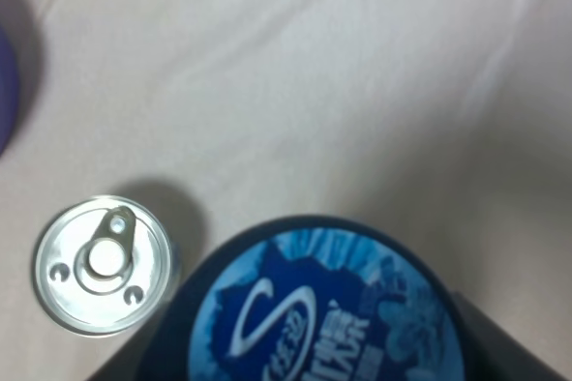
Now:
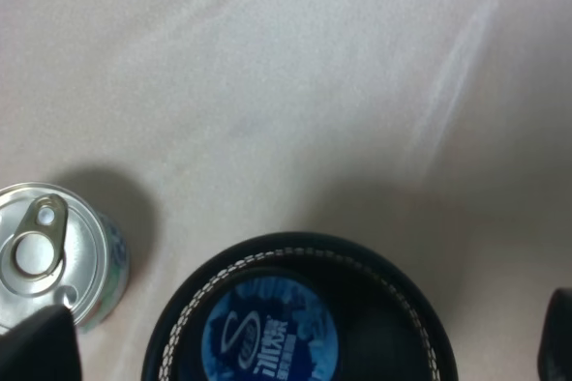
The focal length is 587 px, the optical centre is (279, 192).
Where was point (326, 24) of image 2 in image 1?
[359, 58]
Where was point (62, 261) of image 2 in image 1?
[131, 264]
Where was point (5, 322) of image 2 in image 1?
[78, 316]
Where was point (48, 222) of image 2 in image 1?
[120, 231]
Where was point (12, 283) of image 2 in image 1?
[85, 283]
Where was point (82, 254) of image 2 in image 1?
[148, 259]
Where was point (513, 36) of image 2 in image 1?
[525, 74]
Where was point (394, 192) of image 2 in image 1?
[417, 210]
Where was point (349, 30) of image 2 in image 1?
[380, 64]
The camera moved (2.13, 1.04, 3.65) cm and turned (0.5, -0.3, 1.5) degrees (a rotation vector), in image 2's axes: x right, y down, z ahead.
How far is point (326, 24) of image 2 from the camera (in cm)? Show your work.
Same point in image 1: (359, 58)
Lens distortion: small
Corrected for the turn = (359, 58) rotated by (-0.5, 0.3, -1.5) degrees = (359, 61)
Parallax in y = 61 − 24 = 37 px
Pixels from centre = 61 − 192 = -131 px
Depth = (focal length × move down − pixels from centre × move ahead) / parallax = (587 × 1.04 − (-131) × 3.65) / 37 = (610.48 − (-478.15)) / 37 = 1088.63 / 37 = 29.4 cm
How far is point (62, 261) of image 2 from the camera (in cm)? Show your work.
Same point in image 1: (131, 264)
Lens distortion: small
Corrected for the turn = (131, 264) rotated by (-0.5, 0.3, -1.5) degrees = (136, 273)
Parallax in x = 136 − 62 = 74 px
Pixels from centre = 136 − 279 = -143 px
Depth = (focal length × move right − pixels from centre × move ahead) / parallax = (587 × 2.13 − (-143) × 3.65) / 74 = (1250.31 − (-521.95)) / 74 = 1772.26 / 74 = 23.9 cm
